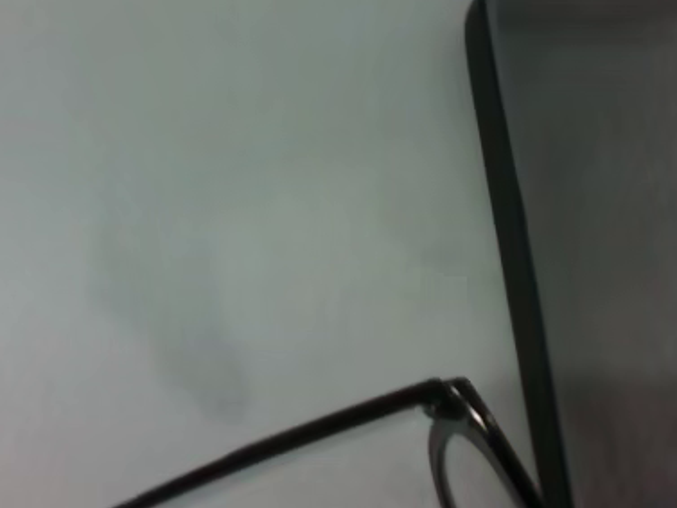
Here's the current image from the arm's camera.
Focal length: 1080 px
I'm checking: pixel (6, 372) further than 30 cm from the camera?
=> No.
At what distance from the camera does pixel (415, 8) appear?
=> About 27.9 cm.
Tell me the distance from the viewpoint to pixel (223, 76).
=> About 26.6 cm.
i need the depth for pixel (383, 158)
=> About 26.9 cm.
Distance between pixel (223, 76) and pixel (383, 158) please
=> About 4.5 cm.
